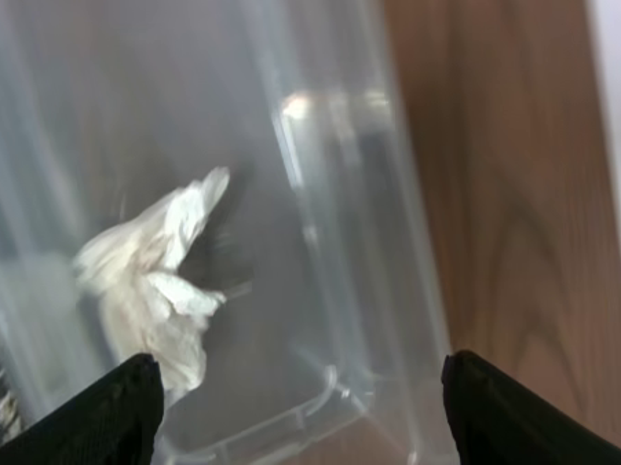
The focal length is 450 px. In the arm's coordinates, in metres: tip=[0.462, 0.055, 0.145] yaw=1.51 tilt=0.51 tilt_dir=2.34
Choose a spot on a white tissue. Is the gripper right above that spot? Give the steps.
White tissue: at (156, 311)
Spot straight below the gripper: (195, 259)
Gap right in the picture: about -0.022 m
Gap up in the picture: about -0.018 m
Picture right, in the arm's axes = (cos(yaw), sin(yaw)) = (cos(1.51), sin(1.51)) = (0.061, 0.998)
Picture up, in the arm's axes = (-sin(yaw), cos(yaw)) = (-0.998, 0.061)
Move = gap right * picture right + gap up * picture up = -0.022 * (0.061, 0.998) + (-0.018) * (-0.998, 0.061) = (0.017, -0.023) m
Goal = tip + move = (0.462, 0.055) + (0.017, -0.023) = (0.479, 0.032) m
Distance to move = sqrt(0.017^2 + (-0.023)^2) = 0.029 m
Lined up (within 0.02 m)? 0.029 >= 0.02, so no
